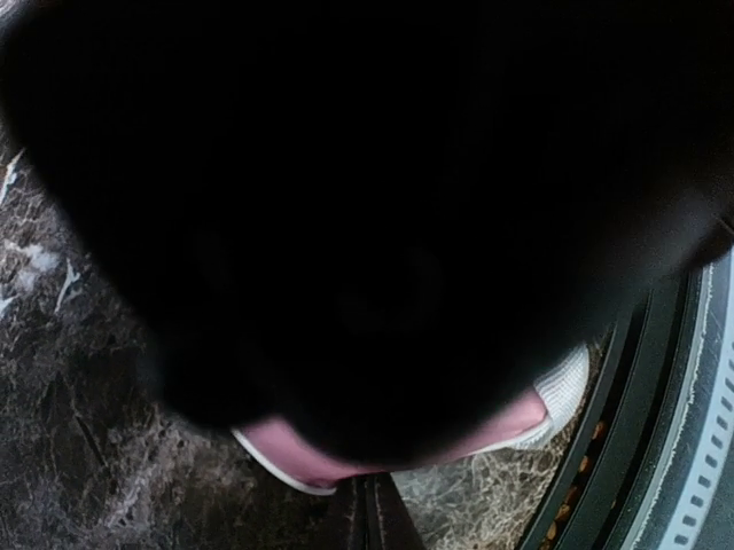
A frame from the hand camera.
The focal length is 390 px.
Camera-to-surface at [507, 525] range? 112 millimetres
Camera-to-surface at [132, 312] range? 106 millimetres
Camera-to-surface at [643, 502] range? 121 millimetres
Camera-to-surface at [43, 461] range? 90 millimetres
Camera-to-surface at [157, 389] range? 103 millimetres
